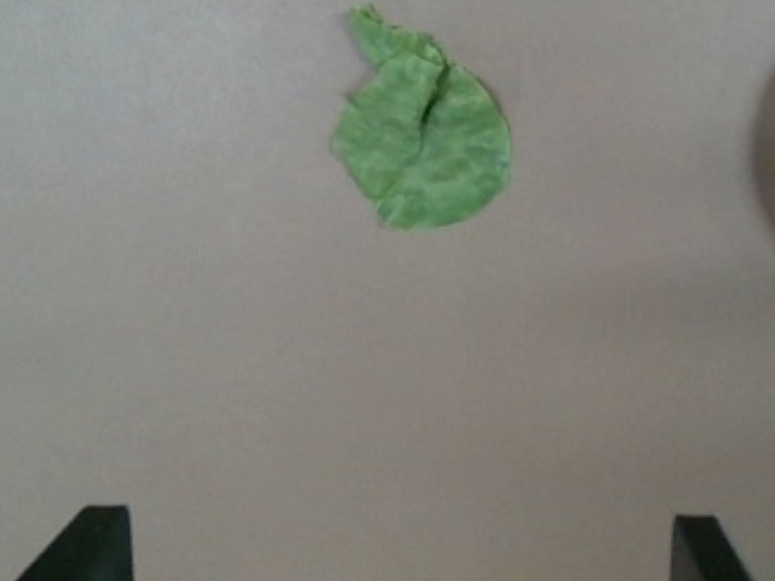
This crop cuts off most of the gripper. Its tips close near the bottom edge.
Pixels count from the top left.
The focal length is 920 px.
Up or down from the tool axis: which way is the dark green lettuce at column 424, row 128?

up

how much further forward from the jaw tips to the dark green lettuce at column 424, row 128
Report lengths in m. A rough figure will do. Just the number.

0.42

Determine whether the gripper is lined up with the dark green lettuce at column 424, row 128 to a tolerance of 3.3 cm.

Nope

